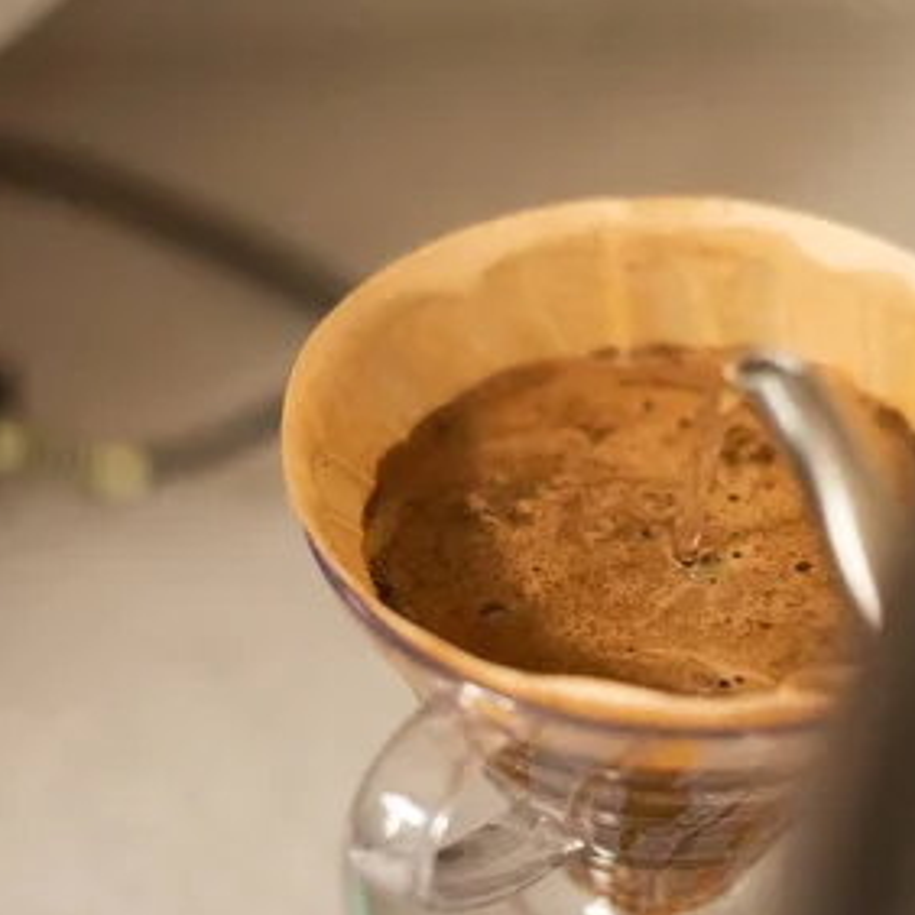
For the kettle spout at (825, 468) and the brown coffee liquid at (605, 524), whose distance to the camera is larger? The farther one is the brown coffee liquid.
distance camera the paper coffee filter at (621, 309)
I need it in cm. The paper coffee filter at (621, 309) sits about 54 cm away.
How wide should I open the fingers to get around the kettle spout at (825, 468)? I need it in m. That'd be about 0.01 m.
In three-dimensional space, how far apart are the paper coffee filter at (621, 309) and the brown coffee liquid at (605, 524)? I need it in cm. About 4 cm, straight-line.
